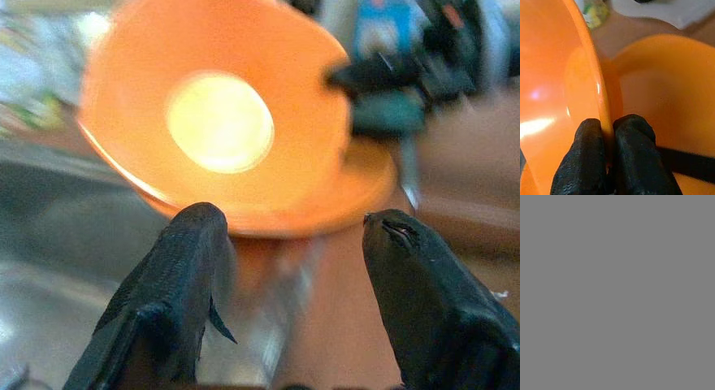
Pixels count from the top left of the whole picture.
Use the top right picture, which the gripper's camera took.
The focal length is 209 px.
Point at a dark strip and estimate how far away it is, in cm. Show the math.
Position in the image: (706, 167)
Opposite edges: (704, 181), (708, 156)
Span in pixels = √((708 − 704)² + (181 − 156)²) = 25 px
Real span ≈ 1.6 cm
Depth = focal length × real span / span in pixels = 209 × 1.6 / 25 = 13.4 cm
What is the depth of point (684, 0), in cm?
23.6
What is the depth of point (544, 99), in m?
0.234
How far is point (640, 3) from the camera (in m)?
0.288
